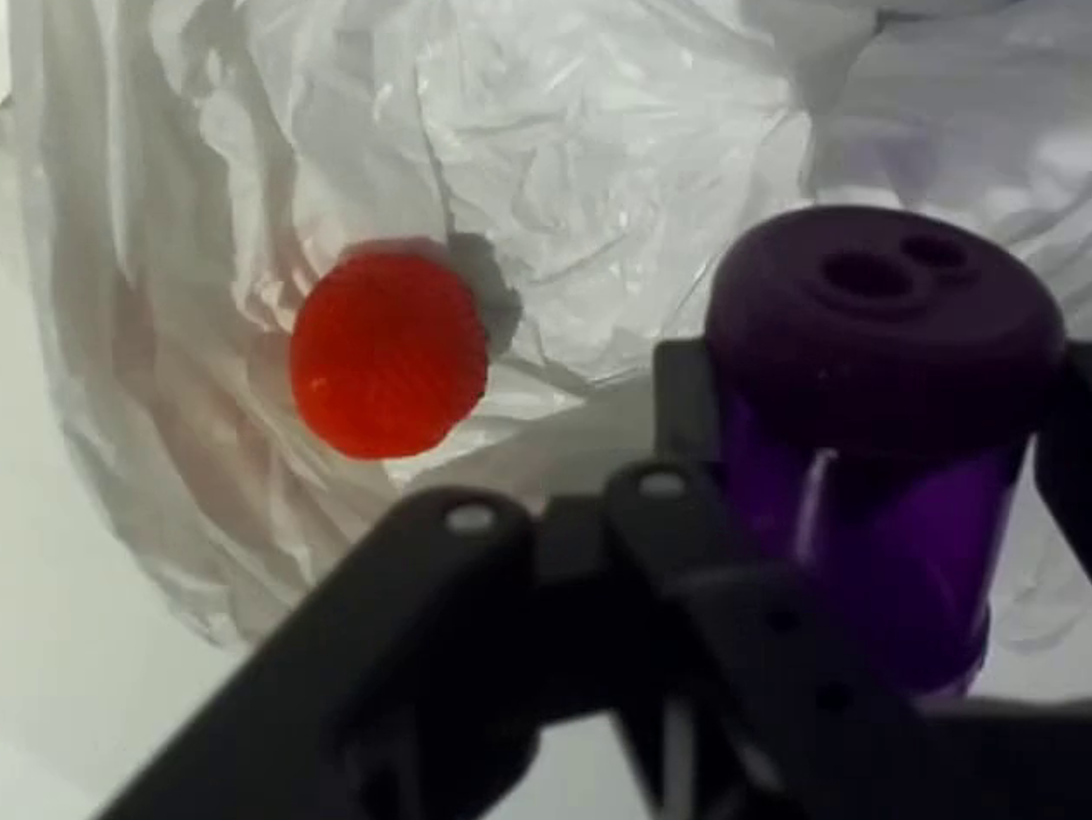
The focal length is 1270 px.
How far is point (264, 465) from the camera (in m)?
0.282
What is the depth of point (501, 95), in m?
0.268
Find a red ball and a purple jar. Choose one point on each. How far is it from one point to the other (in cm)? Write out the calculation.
Red ball: at (385, 346), depth ≈ 26.5 cm
Purple jar: at (884, 328), depth ≈ 15.1 cm
Difference across the image ≈ 8.5 cm
Depth difference = 26.5 − 15.1 = 11.4 cm
Distance = √(difference across the image² + depth difference²) = √(8.5² + 11.4²) = 14.2 cm
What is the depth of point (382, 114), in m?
0.268
